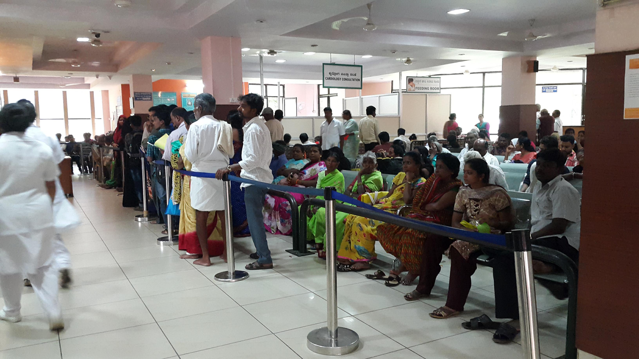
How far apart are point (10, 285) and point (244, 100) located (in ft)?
7.15

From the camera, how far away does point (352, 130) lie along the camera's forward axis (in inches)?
350

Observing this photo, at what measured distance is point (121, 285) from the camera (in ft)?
12.8

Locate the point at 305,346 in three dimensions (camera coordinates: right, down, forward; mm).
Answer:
(-82, 964, 2750)

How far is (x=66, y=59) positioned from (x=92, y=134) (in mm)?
8902

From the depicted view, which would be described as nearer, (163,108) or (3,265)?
(3,265)

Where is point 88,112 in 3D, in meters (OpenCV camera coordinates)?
(-10.05, -2.92, 20.81)

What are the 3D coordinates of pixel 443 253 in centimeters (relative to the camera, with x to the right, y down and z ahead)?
(93, 55, 356)

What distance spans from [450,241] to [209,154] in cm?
221

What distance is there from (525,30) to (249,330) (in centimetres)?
990

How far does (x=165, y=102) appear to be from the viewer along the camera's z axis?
16.8 m

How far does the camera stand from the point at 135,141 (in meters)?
6.80

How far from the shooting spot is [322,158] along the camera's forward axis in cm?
642

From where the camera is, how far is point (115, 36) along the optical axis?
330 inches

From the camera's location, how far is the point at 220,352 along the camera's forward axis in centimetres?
270

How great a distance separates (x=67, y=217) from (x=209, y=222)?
63.9 inches

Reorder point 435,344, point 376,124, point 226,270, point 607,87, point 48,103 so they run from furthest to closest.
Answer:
1. point 48,103
2. point 376,124
3. point 226,270
4. point 435,344
5. point 607,87

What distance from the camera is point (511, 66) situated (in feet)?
37.8

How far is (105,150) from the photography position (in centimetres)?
1046

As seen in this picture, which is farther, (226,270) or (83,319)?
(226,270)

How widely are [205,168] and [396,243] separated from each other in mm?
1818

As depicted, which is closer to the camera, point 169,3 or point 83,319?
point 83,319

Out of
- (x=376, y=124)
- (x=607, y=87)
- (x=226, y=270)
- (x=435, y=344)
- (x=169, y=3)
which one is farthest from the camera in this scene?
(x=376, y=124)
